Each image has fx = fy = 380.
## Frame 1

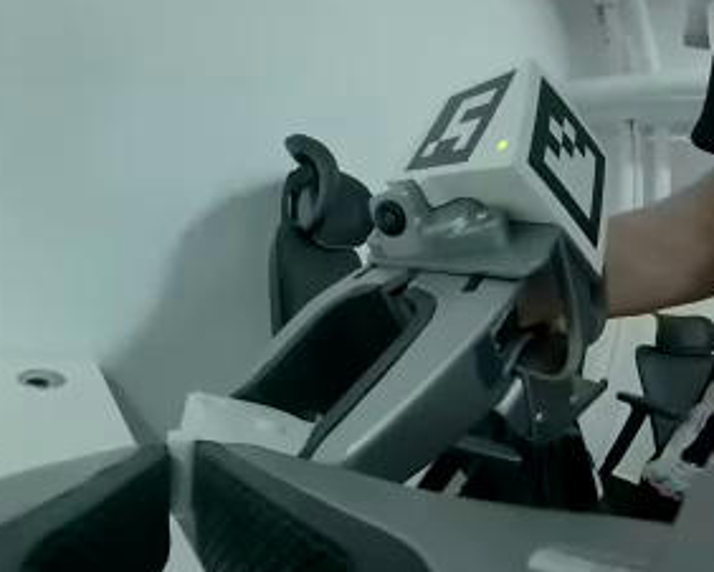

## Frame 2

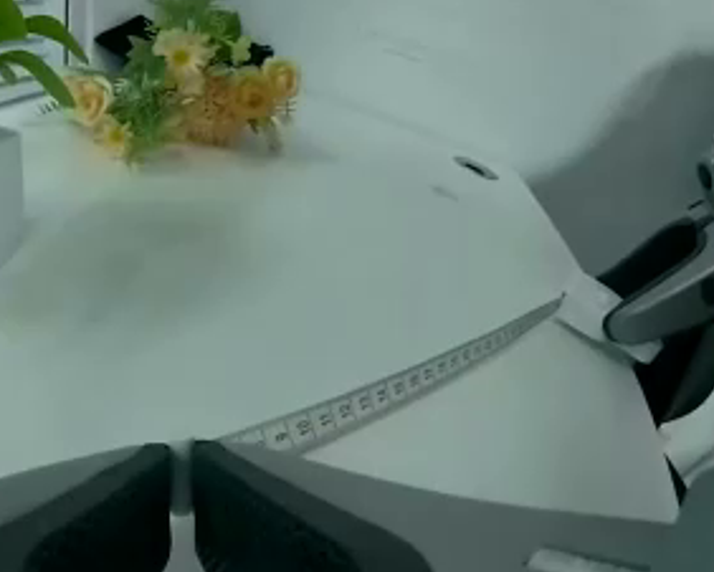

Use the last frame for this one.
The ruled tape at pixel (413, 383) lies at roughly 0.187 meters from the camera.
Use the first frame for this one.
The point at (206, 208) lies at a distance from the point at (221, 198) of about 0.036 meters.
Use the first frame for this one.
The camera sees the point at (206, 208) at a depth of 0.623 meters.
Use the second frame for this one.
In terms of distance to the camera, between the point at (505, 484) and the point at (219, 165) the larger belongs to the point at (219, 165).
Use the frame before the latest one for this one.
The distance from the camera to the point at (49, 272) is 0.435 meters.
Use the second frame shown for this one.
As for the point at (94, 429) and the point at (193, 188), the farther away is the point at (193, 188).
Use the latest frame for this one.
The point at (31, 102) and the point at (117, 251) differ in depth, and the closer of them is the point at (117, 251).
